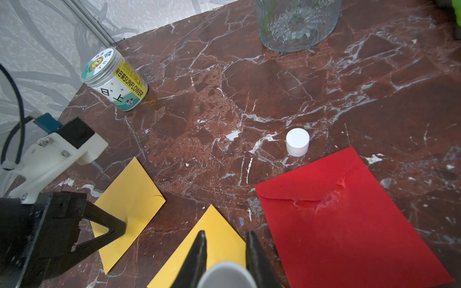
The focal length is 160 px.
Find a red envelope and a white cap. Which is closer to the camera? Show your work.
Red envelope: at (346, 239), depth ≈ 14.1 cm
White cap: at (298, 138), depth ≈ 17.6 cm
Comparison: 14.1 < 17.6
Answer: red envelope
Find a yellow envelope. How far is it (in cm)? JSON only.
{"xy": [132, 199], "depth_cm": 24.2}
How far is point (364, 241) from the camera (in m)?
0.137
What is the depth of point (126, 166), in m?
0.280
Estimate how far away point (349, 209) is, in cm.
14.9
